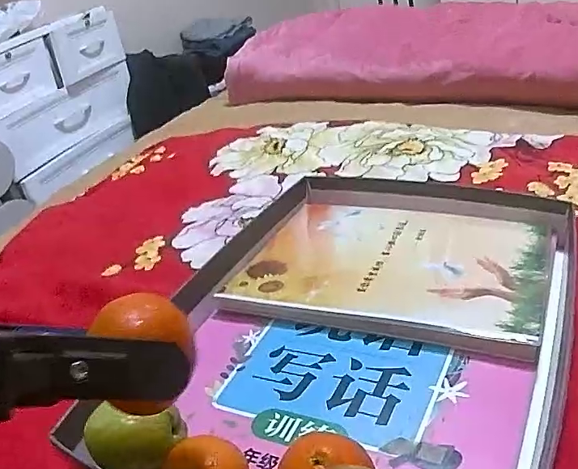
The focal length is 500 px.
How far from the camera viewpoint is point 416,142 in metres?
0.522

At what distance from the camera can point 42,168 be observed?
4.477 feet

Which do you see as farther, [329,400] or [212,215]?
[212,215]

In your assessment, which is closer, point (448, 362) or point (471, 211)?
point (448, 362)

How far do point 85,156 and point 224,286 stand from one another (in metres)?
1.341

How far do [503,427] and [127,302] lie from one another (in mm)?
175

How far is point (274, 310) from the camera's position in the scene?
310mm

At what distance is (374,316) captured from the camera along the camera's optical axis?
10.84 inches

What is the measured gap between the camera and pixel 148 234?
0.456 m

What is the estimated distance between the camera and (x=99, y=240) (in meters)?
0.473

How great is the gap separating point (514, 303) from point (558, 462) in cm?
10.9

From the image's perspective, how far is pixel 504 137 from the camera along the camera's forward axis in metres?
0.496

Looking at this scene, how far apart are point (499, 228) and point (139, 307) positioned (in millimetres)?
278

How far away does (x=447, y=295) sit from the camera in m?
0.286

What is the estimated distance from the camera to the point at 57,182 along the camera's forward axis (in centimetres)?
140.1

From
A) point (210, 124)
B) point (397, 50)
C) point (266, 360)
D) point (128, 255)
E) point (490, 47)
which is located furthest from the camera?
point (210, 124)

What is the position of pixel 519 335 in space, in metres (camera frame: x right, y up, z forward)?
(0.121, -0.049, 0.237)

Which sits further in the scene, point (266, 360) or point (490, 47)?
point (490, 47)

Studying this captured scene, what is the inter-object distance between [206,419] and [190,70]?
1.681 metres

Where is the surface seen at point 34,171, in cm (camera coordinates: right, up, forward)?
(-75.9, 23.1, 135.5)

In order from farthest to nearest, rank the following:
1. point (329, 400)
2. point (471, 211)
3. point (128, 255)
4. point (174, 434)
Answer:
point (128, 255) > point (471, 211) > point (329, 400) > point (174, 434)

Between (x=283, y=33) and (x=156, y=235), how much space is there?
613mm

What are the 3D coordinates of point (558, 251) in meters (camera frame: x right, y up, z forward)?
(0.183, -0.003, 0.308)
